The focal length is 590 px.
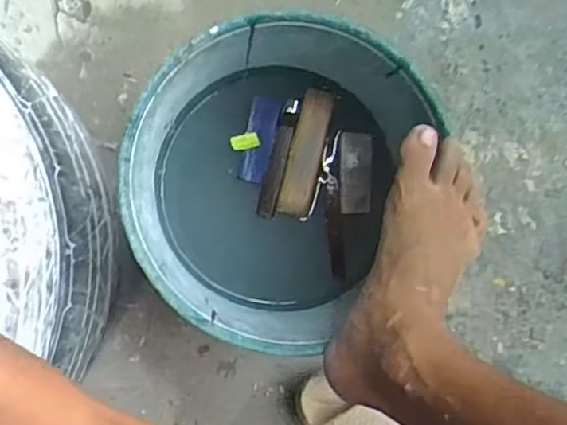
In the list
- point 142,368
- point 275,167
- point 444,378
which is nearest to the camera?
point 444,378

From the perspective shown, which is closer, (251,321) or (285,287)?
(251,321)

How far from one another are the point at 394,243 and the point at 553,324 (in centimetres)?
51.1

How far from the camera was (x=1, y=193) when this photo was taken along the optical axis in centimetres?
42.1

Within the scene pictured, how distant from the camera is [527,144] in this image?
86.8cm

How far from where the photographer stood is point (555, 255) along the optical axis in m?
0.869

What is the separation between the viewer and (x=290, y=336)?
559 mm

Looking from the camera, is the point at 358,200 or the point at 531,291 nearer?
the point at 358,200

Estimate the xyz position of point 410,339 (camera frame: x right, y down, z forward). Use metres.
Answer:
(0.095, 0.095, 0.442)

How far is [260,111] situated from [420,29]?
323 mm

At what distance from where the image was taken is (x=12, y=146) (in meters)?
0.465

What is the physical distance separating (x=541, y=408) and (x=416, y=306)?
0.122 m

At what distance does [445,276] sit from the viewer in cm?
48.0

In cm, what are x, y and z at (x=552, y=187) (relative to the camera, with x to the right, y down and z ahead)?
(40.0, -3.7, 87.8)

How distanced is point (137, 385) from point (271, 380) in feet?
0.624

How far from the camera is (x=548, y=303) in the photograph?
87.1 centimetres

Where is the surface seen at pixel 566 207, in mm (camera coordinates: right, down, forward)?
(420, -8, 875)

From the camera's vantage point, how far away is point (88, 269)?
631 millimetres

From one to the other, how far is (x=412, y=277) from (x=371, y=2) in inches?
21.88

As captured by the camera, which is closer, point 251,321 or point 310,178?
point 251,321

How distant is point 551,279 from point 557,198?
0.121 m

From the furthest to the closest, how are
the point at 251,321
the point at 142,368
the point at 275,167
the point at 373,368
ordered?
the point at 142,368 > the point at 275,167 > the point at 251,321 > the point at 373,368

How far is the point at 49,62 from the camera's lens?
0.830 meters
